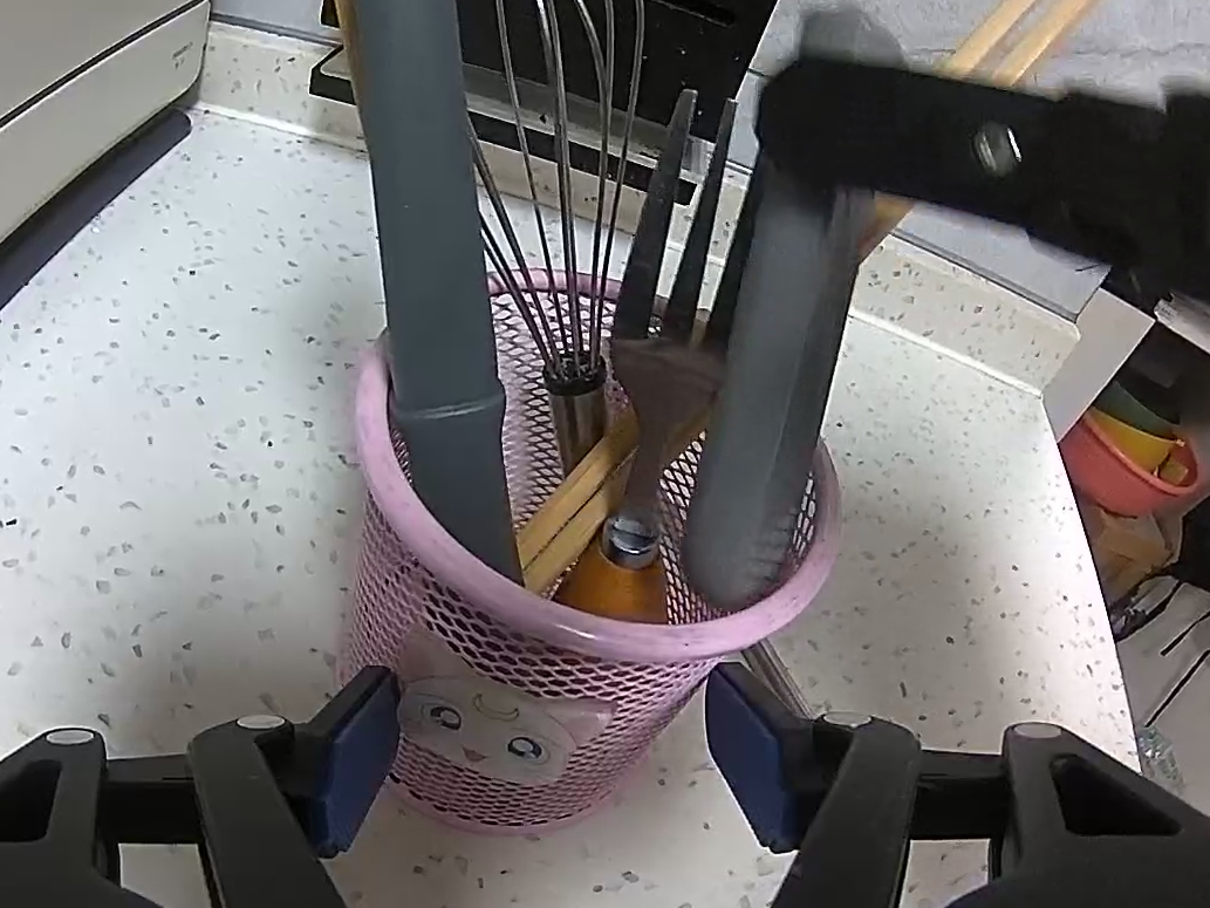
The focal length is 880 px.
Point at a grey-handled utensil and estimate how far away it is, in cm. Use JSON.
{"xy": [411, 91], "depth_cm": 10.2}
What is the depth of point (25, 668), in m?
0.180
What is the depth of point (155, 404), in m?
0.246
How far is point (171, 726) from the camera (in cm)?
18.5
